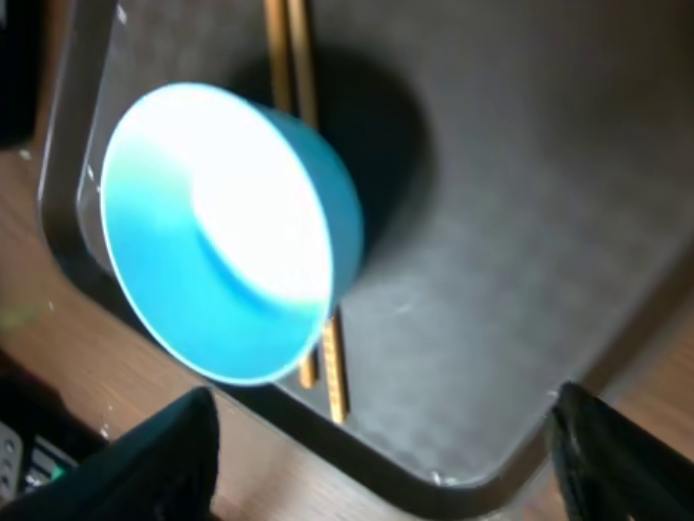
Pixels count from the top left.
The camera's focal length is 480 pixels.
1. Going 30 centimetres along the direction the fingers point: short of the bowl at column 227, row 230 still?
No.
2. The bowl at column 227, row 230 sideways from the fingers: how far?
Left 7.5 centimetres.
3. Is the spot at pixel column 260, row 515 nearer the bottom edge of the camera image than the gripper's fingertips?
Yes.
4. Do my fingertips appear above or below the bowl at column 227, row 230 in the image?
Below.
